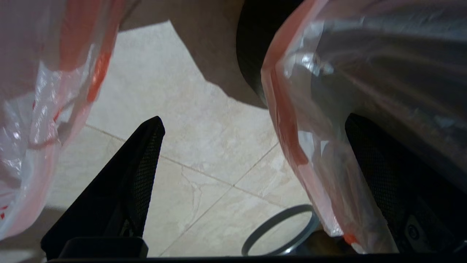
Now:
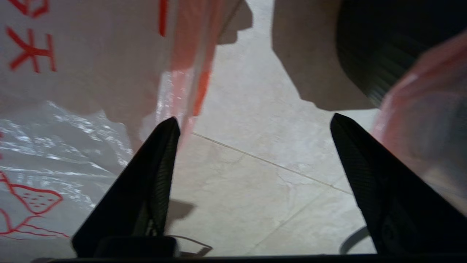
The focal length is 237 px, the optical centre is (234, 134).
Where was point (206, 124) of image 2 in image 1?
[104, 115]
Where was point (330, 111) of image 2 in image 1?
[231, 111]
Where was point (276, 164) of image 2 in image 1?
[181, 163]
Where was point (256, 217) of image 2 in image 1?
[160, 222]
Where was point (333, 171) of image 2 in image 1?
[235, 171]
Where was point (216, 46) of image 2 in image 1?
[119, 30]
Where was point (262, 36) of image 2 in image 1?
[169, 30]
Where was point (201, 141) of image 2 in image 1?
[97, 136]
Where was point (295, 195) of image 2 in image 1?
[200, 196]
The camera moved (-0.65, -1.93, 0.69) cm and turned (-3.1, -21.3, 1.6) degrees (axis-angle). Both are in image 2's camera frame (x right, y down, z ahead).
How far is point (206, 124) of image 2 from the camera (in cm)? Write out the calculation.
Same point in image 1: (104, 115)
Lens distortion: small
Without the rotation = (104, 115) rotated by (3.1, 21.3, -1.6) degrees = (202, 107)
Disparity in y = 107 − 124 = -17 px
Pixels from centre = 107 − 134 = -27 px
Depth = (focal length × move down − pixels from centre × move ahead) ÷ disparity = (237 × (-1.93) − (-27) × 0.69) ÷ (-17) = (-457.41 − (-18.63)) ÷ (-17) = -438.78 ÷ (-17) = 25.8 cm
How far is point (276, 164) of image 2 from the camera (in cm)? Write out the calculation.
Same point in image 1: (181, 163)
Lens distortion: small
Without the rotation = (181, 163) rotated by (3.1, 21.3, -1.6) degrees = (271, 150)
Disparity in y = 150 − 164 = -14 px
Pixels from centre = 150 − 134 = 16 px
Depth = (focal length × move down − pixels from centre × move ahead) ÷ disparity = (237 × (-1.93) − 16 × 0.69) ÷ (-14) = (-457.41 − 11.04) ÷ (-14) = -468.45 ÷ (-14) = 33.5 cm
